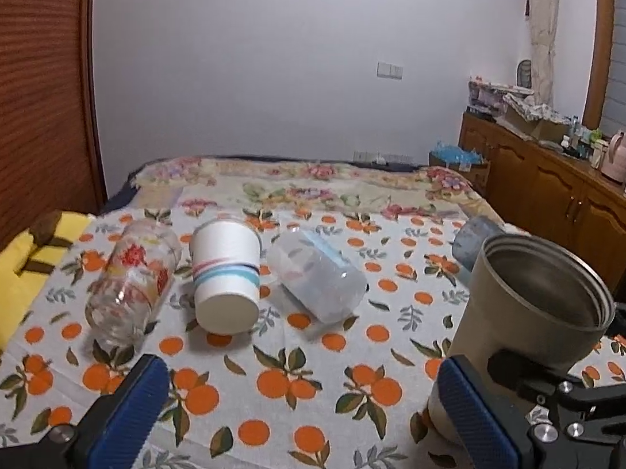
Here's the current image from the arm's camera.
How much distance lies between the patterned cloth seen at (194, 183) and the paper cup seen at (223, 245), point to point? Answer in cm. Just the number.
99.4

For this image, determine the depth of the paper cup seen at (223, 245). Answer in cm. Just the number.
29.5

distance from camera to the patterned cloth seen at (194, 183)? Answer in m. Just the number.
1.198

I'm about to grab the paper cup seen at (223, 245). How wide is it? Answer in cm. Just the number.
5.4

